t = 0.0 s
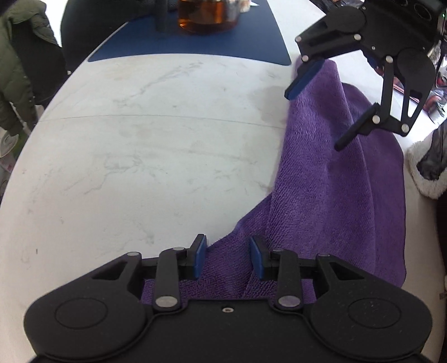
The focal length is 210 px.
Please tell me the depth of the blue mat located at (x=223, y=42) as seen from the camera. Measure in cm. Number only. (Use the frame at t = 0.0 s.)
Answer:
30.6
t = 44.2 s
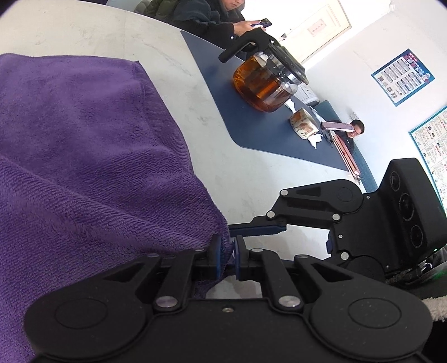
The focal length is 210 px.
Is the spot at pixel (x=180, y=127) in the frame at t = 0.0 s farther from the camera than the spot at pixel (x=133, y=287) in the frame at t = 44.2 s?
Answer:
Yes.
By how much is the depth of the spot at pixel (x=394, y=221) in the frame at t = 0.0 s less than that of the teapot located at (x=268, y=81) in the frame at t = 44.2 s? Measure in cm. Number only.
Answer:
18.2
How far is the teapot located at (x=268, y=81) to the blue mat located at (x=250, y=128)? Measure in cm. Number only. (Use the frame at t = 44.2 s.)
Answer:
11.0
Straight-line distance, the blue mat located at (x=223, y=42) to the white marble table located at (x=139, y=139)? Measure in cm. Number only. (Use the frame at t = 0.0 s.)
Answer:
25.6
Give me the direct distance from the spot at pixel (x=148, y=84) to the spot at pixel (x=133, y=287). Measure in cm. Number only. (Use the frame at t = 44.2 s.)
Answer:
22.2
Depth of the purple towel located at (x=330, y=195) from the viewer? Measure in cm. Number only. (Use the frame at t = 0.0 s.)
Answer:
18.3
